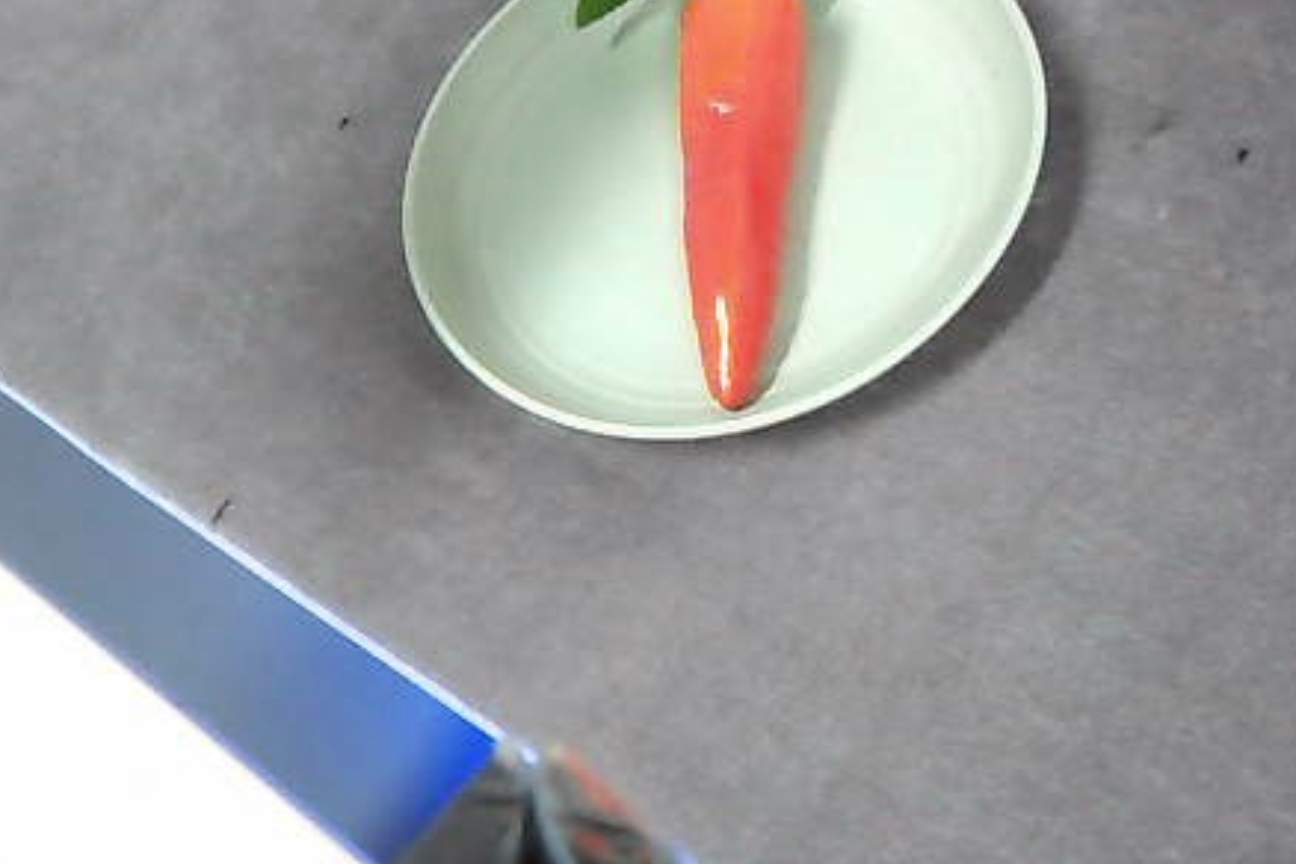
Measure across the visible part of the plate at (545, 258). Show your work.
Physical span ≈ 20.0 cm
Edge pixels: (403, 195), (1043, 146)
Span in the image = √((1043 − 403)² + (195 − 146)²) = 642 px
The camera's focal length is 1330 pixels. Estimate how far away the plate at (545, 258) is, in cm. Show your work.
Depth = focal length × physical span ÷ span in the image = 1330 × 20.0 ÷ 642 = 41.4 cm
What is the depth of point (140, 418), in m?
0.47
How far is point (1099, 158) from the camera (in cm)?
39.3
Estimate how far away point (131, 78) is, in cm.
53.9
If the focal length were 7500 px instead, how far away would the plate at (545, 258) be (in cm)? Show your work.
Depth = focal length × physical span ÷ span in the image = 7500 × 20.0 ÷ 642 = 233.6 cm
